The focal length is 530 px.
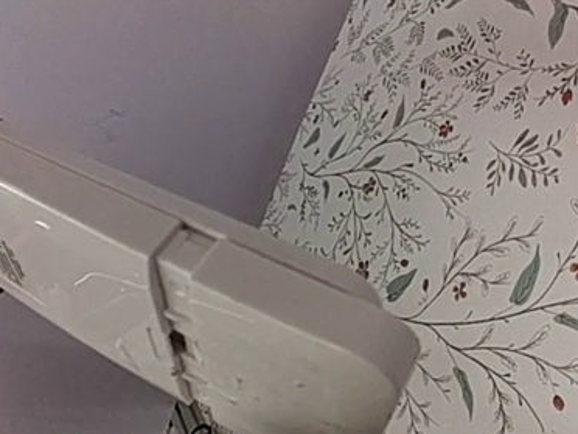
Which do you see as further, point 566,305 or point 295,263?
point 566,305

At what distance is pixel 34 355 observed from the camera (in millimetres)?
599

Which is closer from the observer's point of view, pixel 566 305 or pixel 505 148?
pixel 566 305

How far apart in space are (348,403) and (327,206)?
415mm

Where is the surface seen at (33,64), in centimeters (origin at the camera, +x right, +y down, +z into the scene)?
(-29.0, -17.1, 53.8)

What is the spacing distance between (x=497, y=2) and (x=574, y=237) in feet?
0.693

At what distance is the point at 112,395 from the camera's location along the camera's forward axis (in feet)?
2.122

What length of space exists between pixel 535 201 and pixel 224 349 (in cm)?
24.5

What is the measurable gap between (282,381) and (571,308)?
0.208 meters

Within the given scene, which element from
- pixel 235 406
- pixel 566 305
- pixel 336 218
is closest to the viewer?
pixel 235 406

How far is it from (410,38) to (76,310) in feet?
1.392

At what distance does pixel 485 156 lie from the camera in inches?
12.95

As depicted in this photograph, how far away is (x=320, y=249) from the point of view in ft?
1.572

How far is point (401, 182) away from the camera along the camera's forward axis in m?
0.403

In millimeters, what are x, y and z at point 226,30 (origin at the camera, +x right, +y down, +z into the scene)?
(-78, -224, 612)

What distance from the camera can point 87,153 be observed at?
58.1 centimetres

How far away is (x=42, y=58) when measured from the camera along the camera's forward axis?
54.0 cm

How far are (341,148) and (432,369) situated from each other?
0.259 meters

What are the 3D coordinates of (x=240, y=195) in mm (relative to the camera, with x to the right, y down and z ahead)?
(-61, -27, 656)

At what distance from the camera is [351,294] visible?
0.079 metres

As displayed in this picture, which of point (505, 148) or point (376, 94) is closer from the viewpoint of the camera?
point (505, 148)

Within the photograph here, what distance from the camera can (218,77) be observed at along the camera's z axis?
620 millimetres

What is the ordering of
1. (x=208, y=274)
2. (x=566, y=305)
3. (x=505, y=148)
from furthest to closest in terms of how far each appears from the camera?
(x=505, y=148) → (x=566, y=305) → (x=208, y=274)
